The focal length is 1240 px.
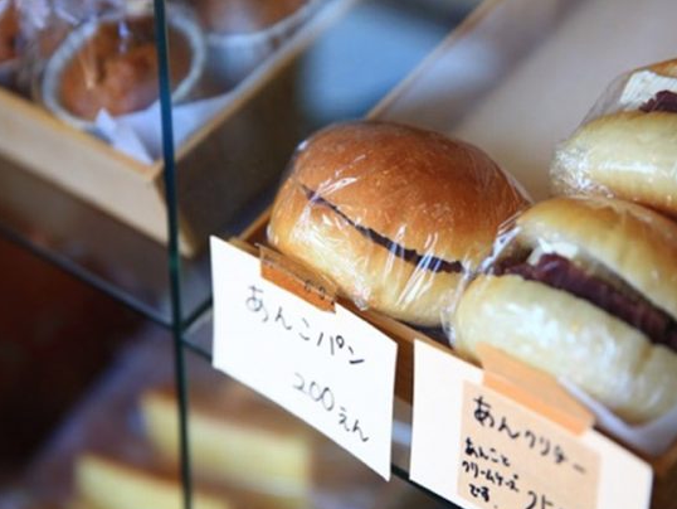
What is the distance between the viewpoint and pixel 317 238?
2.49ft

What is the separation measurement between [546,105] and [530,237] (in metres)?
0.30

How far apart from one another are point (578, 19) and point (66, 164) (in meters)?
0.45

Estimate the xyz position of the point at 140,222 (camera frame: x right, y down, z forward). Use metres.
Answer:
(-0.17, -0.03, 1.06)

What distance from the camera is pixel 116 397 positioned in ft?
5.04

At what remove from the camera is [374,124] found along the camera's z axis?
83 centimetres

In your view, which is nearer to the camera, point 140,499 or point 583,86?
point 583,86

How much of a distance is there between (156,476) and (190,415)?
8cm

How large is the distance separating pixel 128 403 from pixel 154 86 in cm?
59

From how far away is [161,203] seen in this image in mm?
987

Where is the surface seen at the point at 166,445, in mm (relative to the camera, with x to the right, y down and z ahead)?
(-200, 222, 1443)

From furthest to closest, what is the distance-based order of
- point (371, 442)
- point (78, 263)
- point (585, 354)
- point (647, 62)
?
point (78, 263) > point (647, 62) > point (371, 442) > point (585, 354)

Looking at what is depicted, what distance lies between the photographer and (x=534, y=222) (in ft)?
2.19

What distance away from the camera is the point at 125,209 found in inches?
41.7

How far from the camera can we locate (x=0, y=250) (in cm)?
156

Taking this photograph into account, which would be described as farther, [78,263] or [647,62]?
[78,263]

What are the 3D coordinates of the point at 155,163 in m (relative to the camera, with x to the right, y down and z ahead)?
(-0.14, -0.07, 0.98)

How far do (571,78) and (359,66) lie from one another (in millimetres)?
180

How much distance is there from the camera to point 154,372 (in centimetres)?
152

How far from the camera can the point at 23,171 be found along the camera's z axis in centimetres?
118

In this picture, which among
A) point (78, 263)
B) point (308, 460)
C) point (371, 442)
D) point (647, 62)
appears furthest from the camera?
point (308, 460)

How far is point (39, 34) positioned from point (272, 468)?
1.70 ft

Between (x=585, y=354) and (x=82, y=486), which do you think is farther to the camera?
(x=82, y=486)
